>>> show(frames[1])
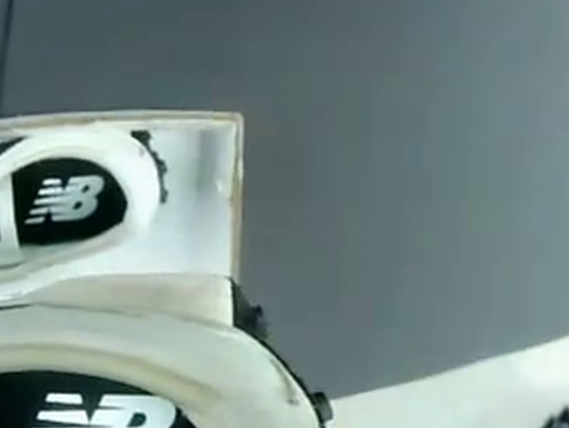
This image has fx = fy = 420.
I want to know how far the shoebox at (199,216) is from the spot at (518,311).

approximately 22.4 in

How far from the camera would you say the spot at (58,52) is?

approximately 10.8 in

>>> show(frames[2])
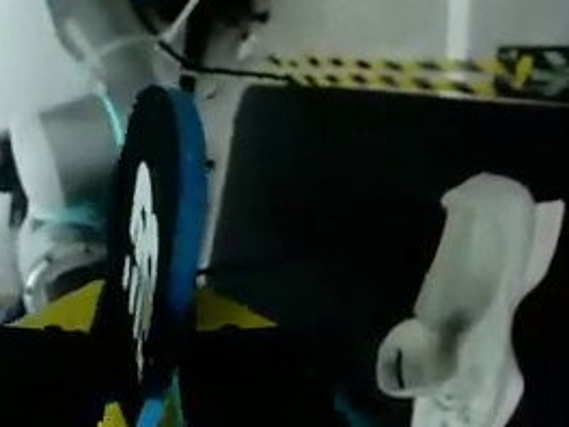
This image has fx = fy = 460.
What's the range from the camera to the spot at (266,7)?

approximately 92.1 in

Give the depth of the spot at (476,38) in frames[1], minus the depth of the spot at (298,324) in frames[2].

-11.0 in

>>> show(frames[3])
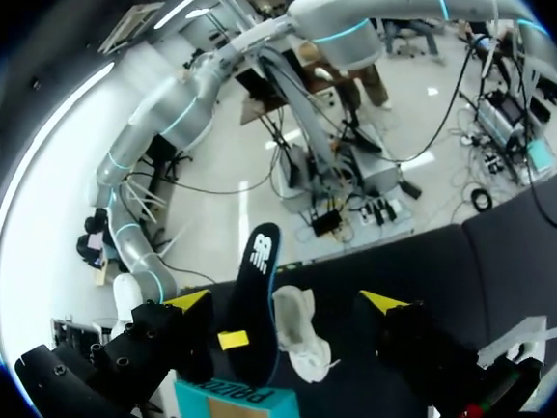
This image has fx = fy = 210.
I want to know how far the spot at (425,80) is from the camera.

approximately 59.6 in

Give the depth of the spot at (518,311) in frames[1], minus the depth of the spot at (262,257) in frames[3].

12.1 in

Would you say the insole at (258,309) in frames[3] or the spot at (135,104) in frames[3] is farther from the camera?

the spot at (135,104) in frames[3]

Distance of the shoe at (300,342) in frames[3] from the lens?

approximately 15.8 in

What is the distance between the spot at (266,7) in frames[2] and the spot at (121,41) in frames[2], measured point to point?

approximately 84.9 in

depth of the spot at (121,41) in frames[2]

approximately 16.0 in

